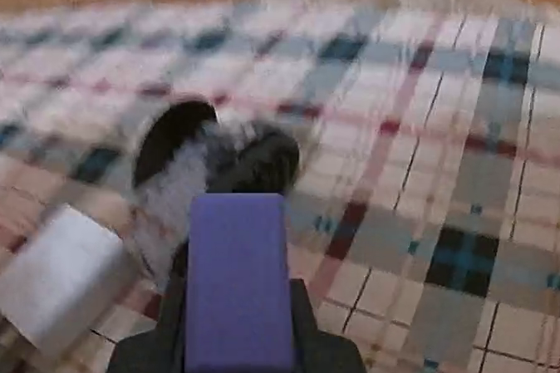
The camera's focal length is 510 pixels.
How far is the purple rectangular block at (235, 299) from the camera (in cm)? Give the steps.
Actual size ≈ 1.9 cm
Endpoints: (186, 299), (289, 299)
Size in pixels = 289 - 186 = 103 px
Distance = focal length · actual size / size in pixels = 510 · 1.9 / 103 = 9.4 cm
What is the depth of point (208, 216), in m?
0.10
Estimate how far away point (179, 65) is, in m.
0.29
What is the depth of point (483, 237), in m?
0.16
